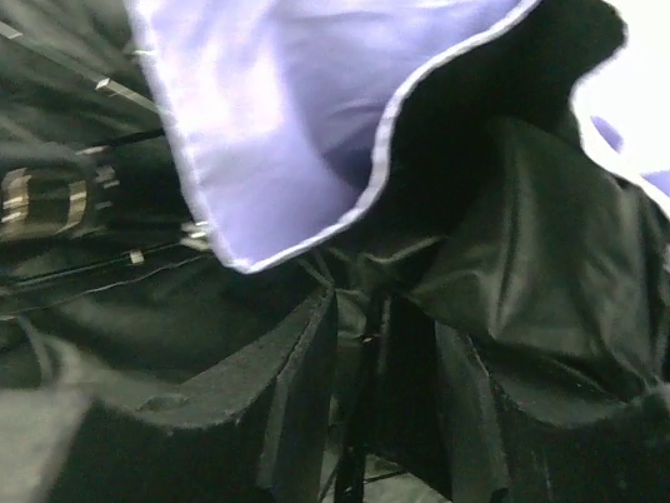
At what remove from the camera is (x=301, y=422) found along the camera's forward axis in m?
0.10

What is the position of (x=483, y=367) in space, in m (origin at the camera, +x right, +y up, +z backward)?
(0.024, -0.019, -0.088)

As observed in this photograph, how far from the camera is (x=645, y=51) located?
0.17m

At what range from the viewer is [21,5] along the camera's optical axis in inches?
7.87

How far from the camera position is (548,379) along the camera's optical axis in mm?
81

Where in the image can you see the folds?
(283, 85)

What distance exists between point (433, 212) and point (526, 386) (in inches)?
2.09

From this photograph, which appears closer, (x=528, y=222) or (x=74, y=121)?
(x=528, y=222)

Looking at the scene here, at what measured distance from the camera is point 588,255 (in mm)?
100

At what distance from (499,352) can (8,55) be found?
196 mm

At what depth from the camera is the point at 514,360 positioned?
91 mm

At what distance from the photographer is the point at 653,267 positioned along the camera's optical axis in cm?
10.2

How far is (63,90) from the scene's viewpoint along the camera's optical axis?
0.647 ft

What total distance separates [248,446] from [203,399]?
1.6 centimetres

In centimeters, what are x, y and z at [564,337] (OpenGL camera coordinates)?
(4.2, -1.6, -9.6)

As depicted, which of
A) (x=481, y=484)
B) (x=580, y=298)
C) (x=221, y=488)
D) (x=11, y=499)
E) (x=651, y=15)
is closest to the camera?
(x=11, y=499)

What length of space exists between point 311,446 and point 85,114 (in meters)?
0.15

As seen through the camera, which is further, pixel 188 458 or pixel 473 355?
pixel 473 355
